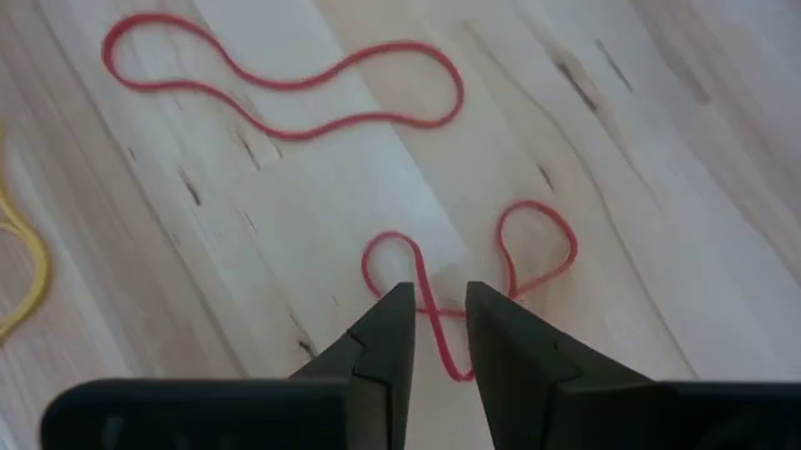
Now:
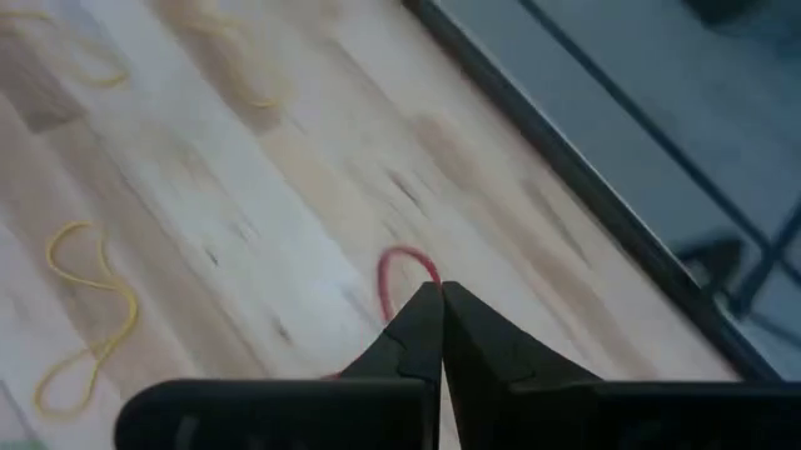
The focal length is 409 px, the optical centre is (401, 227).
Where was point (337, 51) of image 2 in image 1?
out of view
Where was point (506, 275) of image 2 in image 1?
[770, 285]
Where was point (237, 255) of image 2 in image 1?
[235, 188]
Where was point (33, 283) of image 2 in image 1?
out of view
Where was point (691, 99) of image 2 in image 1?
out of view
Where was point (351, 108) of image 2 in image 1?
out of view
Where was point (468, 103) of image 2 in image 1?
out of view
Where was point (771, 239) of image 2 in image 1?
out of view
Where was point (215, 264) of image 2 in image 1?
[195, 201]
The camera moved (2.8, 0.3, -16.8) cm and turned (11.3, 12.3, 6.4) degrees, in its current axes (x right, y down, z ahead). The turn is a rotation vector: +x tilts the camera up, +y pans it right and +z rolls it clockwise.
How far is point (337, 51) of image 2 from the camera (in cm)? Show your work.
Match in image 1: out of view, so can't triangulate
Depth by eye ≈ 40.2 cm
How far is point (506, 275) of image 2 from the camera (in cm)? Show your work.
Match in image 1: (770, 285)
Lens distortion: small
Corrected for the turn = (770, 285) rotated by (-11.3, -12.3, -6.4) degrees = (652, 322)
Shift in x = 652 - 506 = 146 px
Pixels from centre = 652 - 401 = 251 px
Depth = (focal length · move right - pixels from centre · move ahead) / shift = (409 · 2.8 - 251 · (-16.8)) / 146 = (1145.2 - (-4216.8)) / 146 = 5362 / 146 = 36.7 cm
